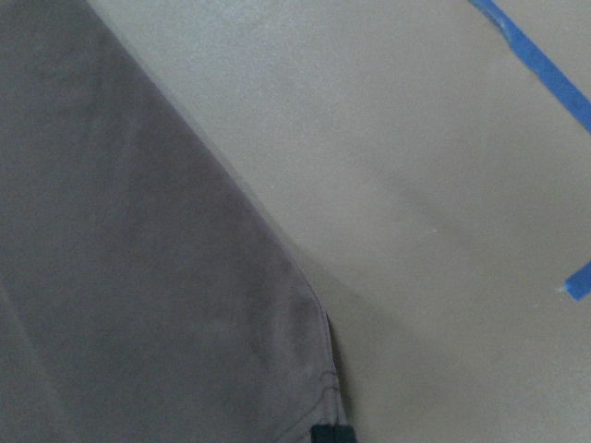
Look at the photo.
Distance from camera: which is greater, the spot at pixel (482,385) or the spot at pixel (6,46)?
the spot at pixel (6,46)
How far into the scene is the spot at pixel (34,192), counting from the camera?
22.4 centimetres
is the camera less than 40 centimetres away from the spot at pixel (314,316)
yes
